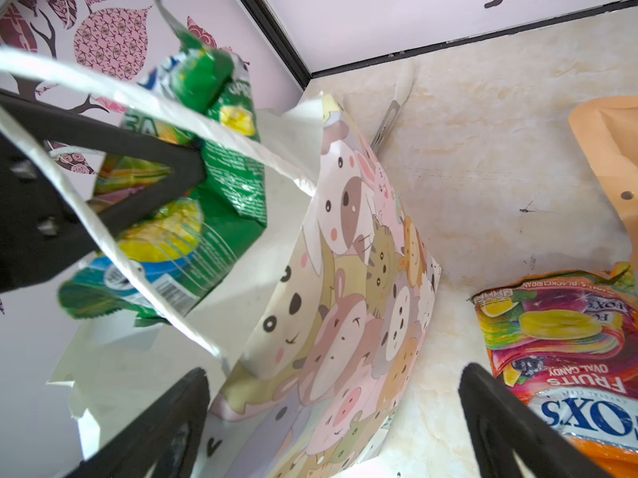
**Estimate the distance from the camera to point (555, 215). (in centimeters)**
27.4 cm

**point (447, 283) vs point (51, 123), which is further away**
point (447, 283)

**how far apart point (555, 215) and point (51, 123)
(in centimeters)**
39.4 cm

**which is nearer, point (56, 263) or point (427, 161)**
point (56, 263)

**depth of point (315, 44)
(in centimeters)**
64.8 cm

